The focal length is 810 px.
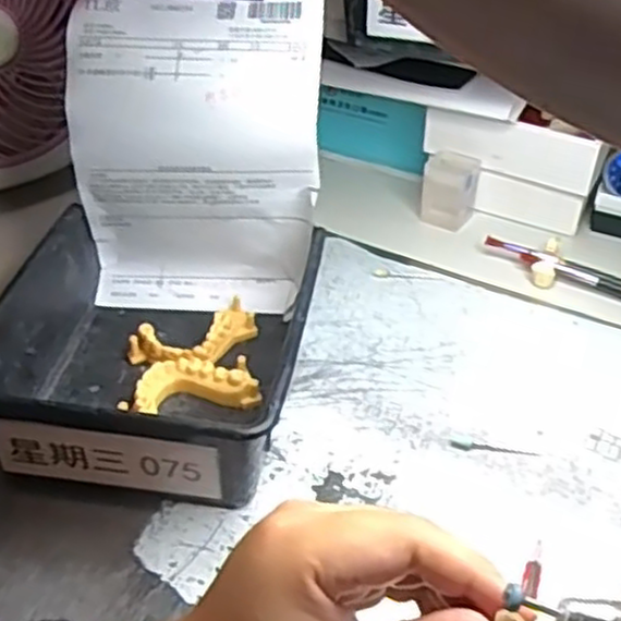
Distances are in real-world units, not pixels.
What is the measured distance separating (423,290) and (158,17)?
24.8 cm

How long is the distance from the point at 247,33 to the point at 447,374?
23.5 cm

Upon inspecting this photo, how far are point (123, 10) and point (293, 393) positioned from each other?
25.0 centimetres

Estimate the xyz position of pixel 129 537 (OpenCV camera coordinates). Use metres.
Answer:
(-0.087, 0.109, 0.396)

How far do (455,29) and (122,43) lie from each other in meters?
0.332

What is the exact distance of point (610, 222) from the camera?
2.046 ft

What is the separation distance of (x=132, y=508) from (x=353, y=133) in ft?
1.331

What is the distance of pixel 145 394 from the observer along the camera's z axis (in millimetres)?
453

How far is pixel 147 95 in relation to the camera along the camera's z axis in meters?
0.468

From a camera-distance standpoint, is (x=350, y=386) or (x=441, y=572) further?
(x=350, y=386)

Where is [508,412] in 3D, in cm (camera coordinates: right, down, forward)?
(11.4, 5.9, 46.6)

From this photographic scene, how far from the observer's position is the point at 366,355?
50.6 cm

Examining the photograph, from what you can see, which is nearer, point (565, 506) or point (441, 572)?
point (441, 572)

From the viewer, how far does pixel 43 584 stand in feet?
1.234

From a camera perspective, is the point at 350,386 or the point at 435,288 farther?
the point at 435,288

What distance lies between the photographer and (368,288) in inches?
22.16

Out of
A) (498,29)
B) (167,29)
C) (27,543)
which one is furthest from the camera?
(167,29)

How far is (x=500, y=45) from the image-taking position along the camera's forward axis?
18.5 centimetres

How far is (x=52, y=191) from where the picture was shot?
0.637 meters

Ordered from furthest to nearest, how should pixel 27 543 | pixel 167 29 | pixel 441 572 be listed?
pixel 167 29
pixel 27 543
pixel 441 572

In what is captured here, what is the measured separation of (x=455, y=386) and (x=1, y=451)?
0.835ft

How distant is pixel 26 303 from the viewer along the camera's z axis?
17.73 inches

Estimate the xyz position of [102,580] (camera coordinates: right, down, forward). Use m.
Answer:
(-0.095, 0.123, 0.377)
